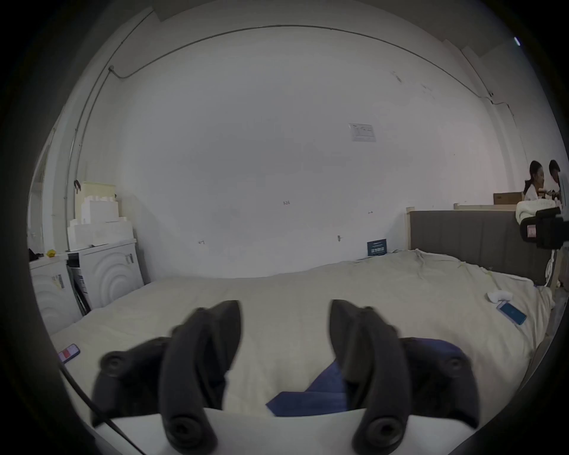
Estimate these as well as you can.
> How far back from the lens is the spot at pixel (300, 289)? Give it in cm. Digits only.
78.8
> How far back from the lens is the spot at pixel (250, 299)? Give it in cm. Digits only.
72.7
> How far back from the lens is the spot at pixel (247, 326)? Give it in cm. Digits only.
51.5
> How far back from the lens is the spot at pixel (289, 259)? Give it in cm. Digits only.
114.5
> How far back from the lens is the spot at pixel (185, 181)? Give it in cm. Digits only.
109.3
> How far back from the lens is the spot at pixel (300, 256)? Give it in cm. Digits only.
114.7
